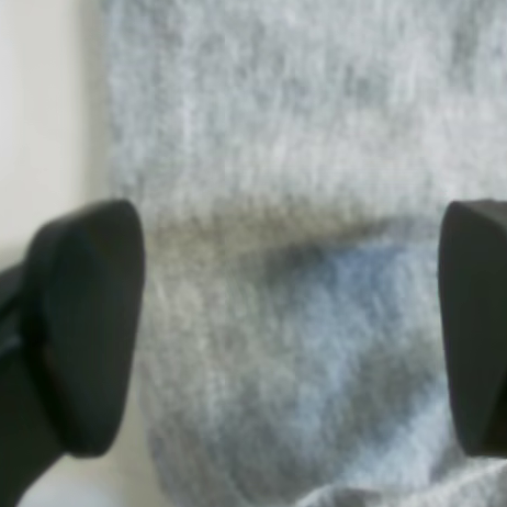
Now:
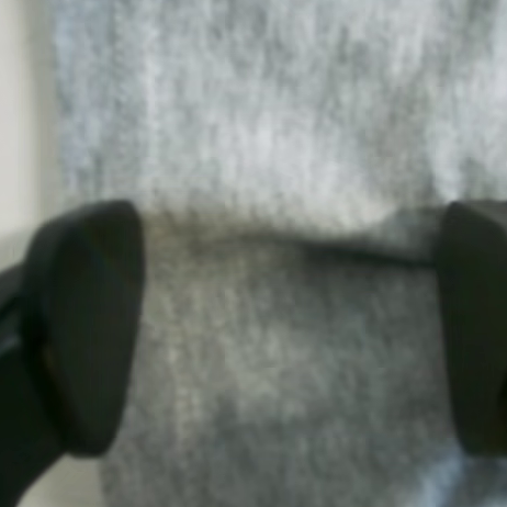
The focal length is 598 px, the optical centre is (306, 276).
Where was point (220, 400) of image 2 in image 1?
[244, 381]
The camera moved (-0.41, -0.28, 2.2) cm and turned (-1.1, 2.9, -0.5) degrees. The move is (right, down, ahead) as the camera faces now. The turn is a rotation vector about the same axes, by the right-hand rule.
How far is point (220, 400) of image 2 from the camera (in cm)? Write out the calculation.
Match in image 1: (244, 381)
Lens distortion: small
Corrected for the turn = (244, 381) rotated by (1.1, -2.9, 0.5) degrees = (213, 369)
Disparity in y = 369 - 400 = -31 px
Pixels from centre = 369 - 276 = 93 px
Depth = (focal length * move down - pixels from centre * move ahead) / disparity = (598 * (-0.28) - 93 * 2.2) / (-31) = (-167.44 - 204.6) / (-31) = -372.04 / (-31) = 12.0 cm
